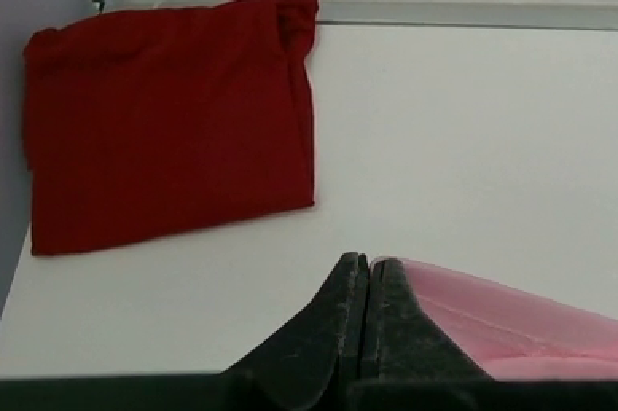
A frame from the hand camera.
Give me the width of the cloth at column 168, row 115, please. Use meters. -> 0.25 meters
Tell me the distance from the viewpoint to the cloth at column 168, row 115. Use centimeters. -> 54 centimeters
